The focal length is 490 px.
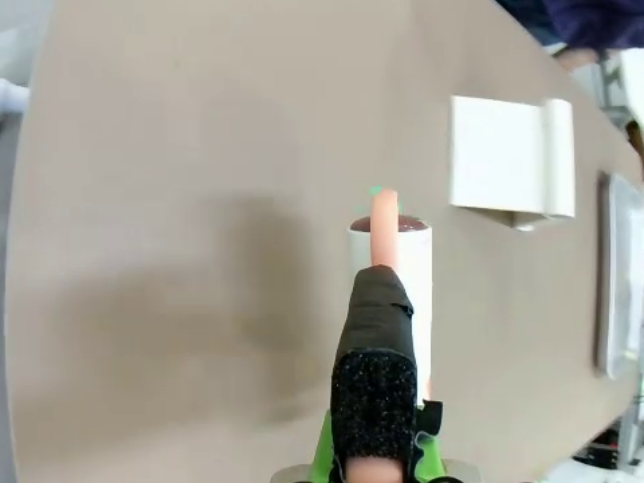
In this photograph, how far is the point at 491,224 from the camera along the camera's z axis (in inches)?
18.30

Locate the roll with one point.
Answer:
[403,271]

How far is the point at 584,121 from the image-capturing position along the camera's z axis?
69.2 centimetres

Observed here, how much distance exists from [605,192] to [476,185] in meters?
0.456

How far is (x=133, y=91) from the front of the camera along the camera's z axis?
0.235 metres

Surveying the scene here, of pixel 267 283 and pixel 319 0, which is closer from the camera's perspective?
pixel 267 283

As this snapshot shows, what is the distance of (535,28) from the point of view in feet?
2.206

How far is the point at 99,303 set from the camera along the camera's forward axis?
22.1 centimetres

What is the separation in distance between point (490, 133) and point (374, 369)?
1.203 ft

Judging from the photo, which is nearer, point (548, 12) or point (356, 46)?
point (356, 46)

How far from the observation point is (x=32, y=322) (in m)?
0.198

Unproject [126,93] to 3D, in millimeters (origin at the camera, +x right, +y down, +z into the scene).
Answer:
(-102, -79, 233)

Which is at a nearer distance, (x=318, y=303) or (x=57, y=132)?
(x=57, y=132)

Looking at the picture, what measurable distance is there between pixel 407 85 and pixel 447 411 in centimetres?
28.6

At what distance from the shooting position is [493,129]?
0.416 m

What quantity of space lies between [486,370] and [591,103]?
0.549 metres

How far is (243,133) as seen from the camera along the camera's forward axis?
0.918 feet

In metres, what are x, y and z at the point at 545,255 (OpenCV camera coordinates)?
(0.275, 0.014, 0.557)
